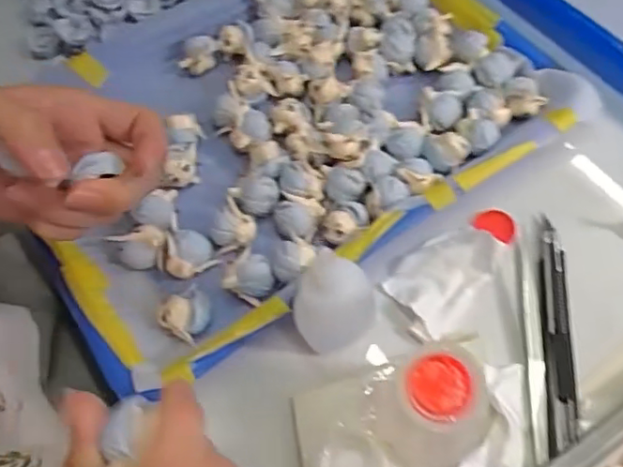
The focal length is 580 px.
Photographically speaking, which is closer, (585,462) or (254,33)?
(585,462)

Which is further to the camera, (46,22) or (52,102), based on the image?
(46,22)

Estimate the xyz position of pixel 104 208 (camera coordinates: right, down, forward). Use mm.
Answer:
(-91, -11, 266)

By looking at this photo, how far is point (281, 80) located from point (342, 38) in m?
0.057

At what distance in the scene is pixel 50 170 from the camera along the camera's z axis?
248 millimetres

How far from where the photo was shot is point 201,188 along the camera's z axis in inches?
15.13

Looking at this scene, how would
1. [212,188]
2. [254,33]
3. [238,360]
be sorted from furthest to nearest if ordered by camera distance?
[254,33] > [212,188] > [238,360]

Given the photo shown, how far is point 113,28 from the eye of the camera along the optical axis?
44.8cm

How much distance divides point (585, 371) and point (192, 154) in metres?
0.271

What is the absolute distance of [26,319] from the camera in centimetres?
35.4

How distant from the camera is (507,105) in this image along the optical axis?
377 millimetres

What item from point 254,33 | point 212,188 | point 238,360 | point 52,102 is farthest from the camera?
point 254,33

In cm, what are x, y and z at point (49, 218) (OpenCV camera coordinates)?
(-11.7, -0.7, 27.1)

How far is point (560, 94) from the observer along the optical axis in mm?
368

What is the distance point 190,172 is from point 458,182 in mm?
168

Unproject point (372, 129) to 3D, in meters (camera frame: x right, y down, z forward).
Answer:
(0.039, -0.065, 0.365)

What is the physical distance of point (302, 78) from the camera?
40.0 cm

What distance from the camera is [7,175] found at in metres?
0.264

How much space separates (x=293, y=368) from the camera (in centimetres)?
33.2

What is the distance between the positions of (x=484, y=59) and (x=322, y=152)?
0.132 metres

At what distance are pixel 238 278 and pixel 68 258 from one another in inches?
3.91

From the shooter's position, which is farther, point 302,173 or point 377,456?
point 302,173

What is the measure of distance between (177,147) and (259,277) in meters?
0.109
